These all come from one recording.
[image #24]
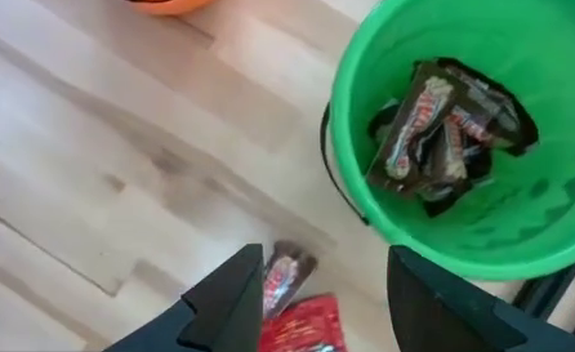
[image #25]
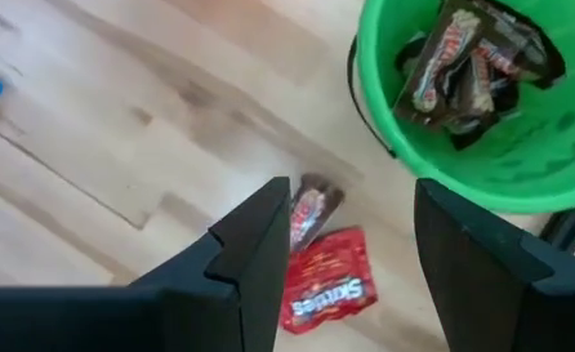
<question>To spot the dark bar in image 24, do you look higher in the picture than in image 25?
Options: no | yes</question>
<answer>no</answer>
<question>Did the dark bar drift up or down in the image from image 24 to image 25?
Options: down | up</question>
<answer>up</answer>
